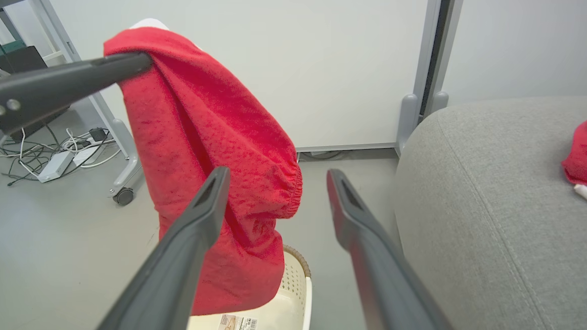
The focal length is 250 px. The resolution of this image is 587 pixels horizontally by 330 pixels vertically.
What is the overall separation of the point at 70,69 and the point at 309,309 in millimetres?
387

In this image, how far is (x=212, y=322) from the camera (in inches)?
20.04

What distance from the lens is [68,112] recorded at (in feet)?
5.339

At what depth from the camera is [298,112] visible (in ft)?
2.503

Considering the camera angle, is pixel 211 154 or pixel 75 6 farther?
pixel 75 6

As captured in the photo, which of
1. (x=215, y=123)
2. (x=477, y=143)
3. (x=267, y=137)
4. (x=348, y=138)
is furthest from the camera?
(x=348, y=138)

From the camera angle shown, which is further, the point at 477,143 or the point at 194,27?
the point at 194,27

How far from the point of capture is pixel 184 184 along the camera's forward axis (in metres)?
0.160

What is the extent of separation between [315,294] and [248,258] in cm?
39.1

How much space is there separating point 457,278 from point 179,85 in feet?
1.068

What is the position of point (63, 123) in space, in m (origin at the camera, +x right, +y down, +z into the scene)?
(-1.505, -0.274, 1.494)

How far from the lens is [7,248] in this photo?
28.61 inches

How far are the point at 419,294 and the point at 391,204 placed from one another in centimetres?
70.9

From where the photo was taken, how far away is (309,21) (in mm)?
600

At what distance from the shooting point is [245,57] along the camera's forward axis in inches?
26.17

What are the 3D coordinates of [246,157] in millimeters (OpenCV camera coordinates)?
(-32, -5, 170)

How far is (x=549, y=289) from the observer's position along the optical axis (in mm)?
196

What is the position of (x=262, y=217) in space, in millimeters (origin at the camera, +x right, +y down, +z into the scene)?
(-26, 43, 205)

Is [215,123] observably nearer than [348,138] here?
Yes

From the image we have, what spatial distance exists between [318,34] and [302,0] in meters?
0.085

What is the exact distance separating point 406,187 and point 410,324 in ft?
1.475

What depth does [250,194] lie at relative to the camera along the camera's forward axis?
7.19 inches

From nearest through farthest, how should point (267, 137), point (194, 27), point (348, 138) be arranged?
point (267, 137), point (194, 27), point (348, 138)
